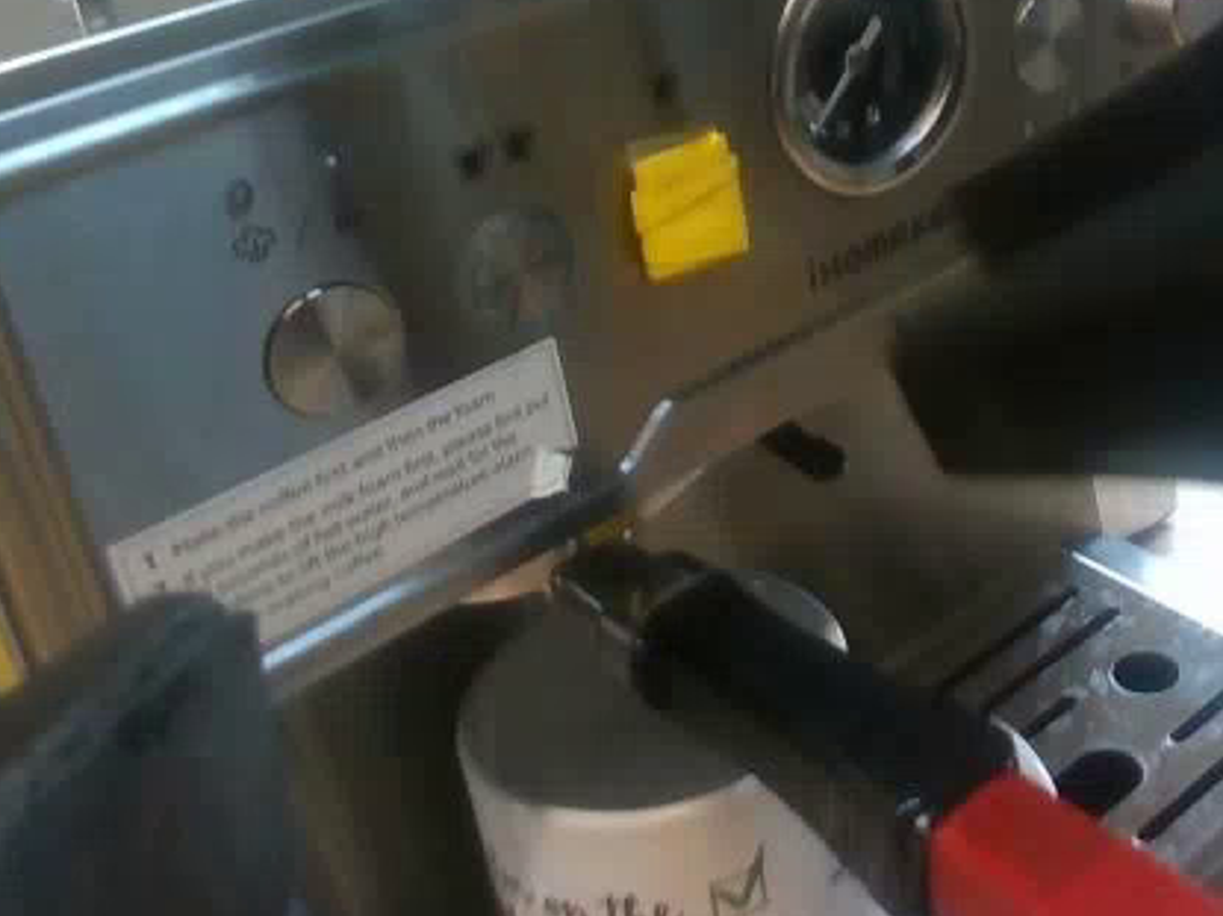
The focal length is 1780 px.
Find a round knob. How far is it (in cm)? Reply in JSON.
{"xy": [337, 340], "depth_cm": 24.5}
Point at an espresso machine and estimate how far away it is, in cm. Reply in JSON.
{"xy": [310, 33], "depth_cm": 23.2}
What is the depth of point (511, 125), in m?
0.256
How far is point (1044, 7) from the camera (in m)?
0.329
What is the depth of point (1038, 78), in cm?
33.3
